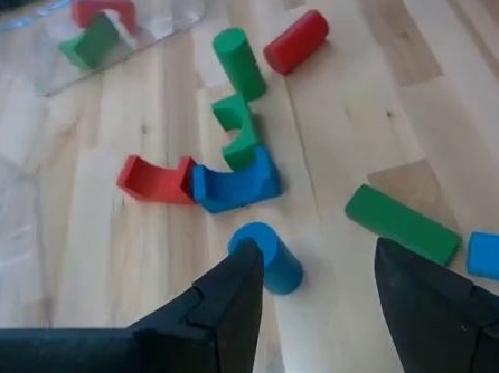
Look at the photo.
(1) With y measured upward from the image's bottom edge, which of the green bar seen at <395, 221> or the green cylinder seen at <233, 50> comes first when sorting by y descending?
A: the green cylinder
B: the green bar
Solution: A
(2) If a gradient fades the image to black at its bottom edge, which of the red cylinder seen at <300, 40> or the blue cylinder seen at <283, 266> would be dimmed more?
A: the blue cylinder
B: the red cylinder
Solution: A
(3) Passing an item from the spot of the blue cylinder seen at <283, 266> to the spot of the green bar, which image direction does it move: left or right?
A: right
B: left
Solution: A
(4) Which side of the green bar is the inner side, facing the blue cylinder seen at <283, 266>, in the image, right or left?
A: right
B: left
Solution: B
